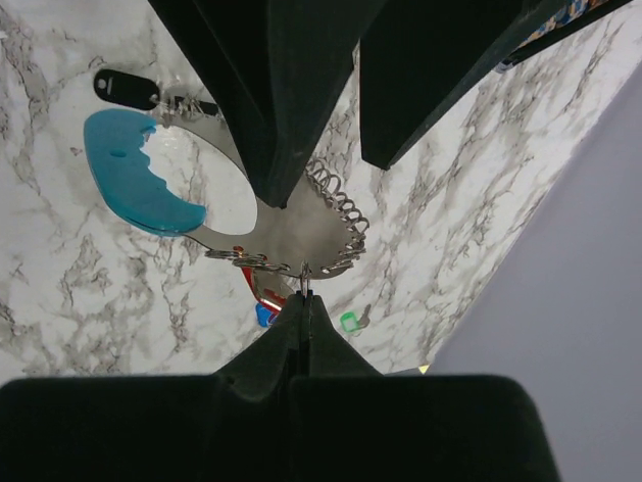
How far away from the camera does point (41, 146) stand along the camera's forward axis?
0.293 metres

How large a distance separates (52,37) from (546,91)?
1.574 ft

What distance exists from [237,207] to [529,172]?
1.306 ft

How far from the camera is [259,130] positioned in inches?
3.68

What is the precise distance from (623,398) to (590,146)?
1.114ft

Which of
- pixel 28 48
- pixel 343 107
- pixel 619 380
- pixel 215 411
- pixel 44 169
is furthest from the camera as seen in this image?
pixel 619 380

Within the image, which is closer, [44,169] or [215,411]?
[215,411]

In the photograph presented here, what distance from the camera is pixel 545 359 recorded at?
60.9 cm

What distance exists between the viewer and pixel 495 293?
689 millimetres

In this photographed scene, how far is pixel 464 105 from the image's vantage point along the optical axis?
425mm

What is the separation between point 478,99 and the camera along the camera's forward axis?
42.6cm

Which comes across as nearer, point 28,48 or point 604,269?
point 28,48

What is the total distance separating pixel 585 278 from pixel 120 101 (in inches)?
23.72

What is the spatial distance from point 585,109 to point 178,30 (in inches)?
22.33

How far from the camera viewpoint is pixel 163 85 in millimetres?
299

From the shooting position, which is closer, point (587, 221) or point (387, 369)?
point (587, 221)

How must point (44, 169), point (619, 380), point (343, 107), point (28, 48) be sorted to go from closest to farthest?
point (28, 48)
point (44, 169)
point (343, 107)
point (619, 380)

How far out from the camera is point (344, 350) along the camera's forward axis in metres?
0.089

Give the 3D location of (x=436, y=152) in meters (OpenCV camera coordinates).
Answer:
(0.130, -0.099, 0.451)

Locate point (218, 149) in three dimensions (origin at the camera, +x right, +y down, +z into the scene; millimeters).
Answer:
(-88, -79, 346)

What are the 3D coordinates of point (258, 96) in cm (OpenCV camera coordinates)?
(-1.3, -3.1, 8.5)

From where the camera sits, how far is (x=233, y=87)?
9.9 centimetres

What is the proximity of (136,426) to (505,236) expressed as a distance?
66.3 centimetres
